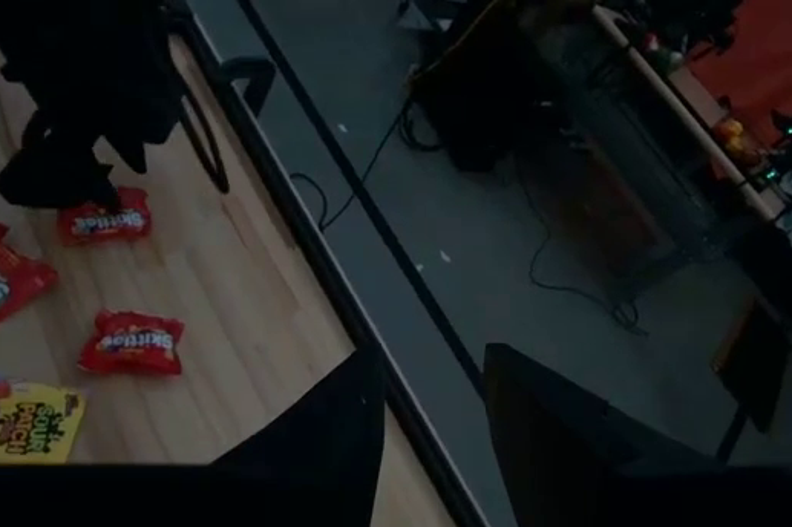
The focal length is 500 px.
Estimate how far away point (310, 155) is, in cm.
201.1
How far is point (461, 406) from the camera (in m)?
1.763
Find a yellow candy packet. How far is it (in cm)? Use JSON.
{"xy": [17, 429], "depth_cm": 35.9}
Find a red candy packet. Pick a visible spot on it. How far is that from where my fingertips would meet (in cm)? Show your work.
Where the fingertips would meet: pixel (440, 363), depth ~ 10.9 cm
Red candy packet: pixel (130, 346), depth ~ 42.3 cm
Forward = object depth - fingertip depth = 42.3 - 10.9 = 31.4 cm
Right of the fingertips ~ -23.3 cm
Down from the fingertips ~ 4.0 cm
Total distance = sqrt(forward**2 + right**2 + down**2) = sqrt(31.4**2 + (-23.3)**2 + 4.0**2) = 39.3 cm
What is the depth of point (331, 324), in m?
0.570
